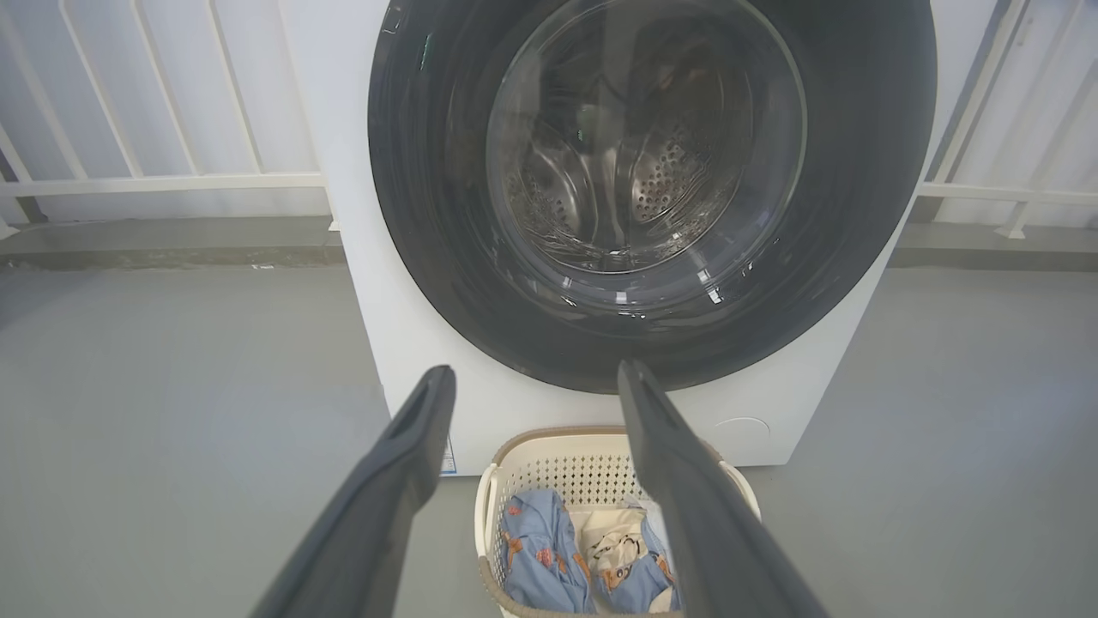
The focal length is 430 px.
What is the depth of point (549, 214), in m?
0.455
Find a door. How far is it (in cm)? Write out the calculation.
Pixel: (429, 224)
Endpoints: (378, 196), (910, 196)
Apparent size = 910 − 378 = 532 px
Physical size ≈ 46.2 cm
Depth = focal length × physical size / apparent size = 430 × 46.2 / 532 = 37.3 cm
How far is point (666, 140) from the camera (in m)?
0.428
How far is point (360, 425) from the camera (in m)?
0.711
